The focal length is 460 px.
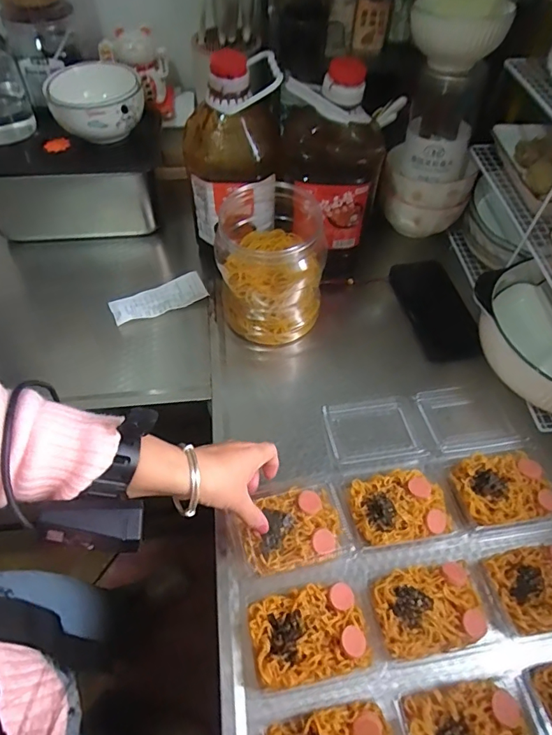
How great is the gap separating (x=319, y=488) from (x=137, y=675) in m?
0.874

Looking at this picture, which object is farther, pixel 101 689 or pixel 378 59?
pixel 101 689

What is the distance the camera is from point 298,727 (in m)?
0.376

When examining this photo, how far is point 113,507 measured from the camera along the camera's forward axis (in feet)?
1.109

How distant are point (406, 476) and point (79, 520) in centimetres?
32.2

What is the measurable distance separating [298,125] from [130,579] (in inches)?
40.67

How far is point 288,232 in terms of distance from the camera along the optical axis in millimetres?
602

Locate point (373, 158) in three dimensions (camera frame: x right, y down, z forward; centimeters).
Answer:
(11.7, -25.1, 55.7)

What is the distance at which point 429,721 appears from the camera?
37.4cm

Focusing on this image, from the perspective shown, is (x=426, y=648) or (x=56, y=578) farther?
(x=56, y=578)

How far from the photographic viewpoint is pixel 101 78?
64.2 centimetres

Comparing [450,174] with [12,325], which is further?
[12,325]

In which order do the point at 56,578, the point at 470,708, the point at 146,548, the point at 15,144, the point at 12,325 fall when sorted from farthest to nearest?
the point at 146,548, the point at 12,325, the point at 15,144, the point at 56,578, the point at 470,708

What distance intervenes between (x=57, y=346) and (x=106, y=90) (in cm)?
41.4

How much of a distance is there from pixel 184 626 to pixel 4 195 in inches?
38.58

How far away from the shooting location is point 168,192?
0.817m

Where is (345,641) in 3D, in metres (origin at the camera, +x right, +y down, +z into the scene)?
(0.059, 0.234, 0.397)

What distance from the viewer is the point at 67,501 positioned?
13.00 inches

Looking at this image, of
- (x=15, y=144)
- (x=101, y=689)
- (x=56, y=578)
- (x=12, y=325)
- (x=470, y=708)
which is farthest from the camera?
(x=101, y=689)

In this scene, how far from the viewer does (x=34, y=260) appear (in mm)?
709

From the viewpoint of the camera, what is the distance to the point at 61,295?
73.3cm

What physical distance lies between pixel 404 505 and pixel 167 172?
652 millimetres

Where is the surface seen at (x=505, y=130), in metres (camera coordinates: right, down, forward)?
(0.309, -0.319, 0.625)
